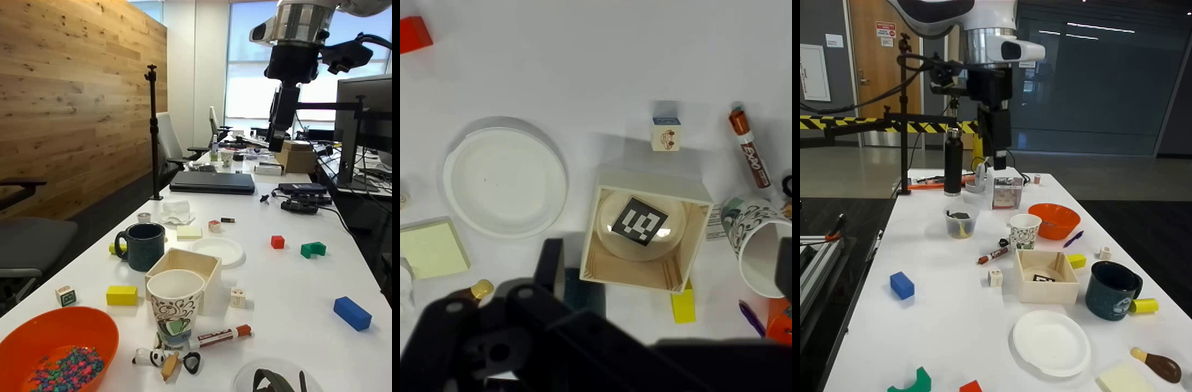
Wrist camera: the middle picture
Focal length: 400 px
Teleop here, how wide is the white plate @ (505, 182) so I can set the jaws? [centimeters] 15.4
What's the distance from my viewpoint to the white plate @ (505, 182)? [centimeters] 50.5
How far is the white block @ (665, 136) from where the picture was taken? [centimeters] 44.6
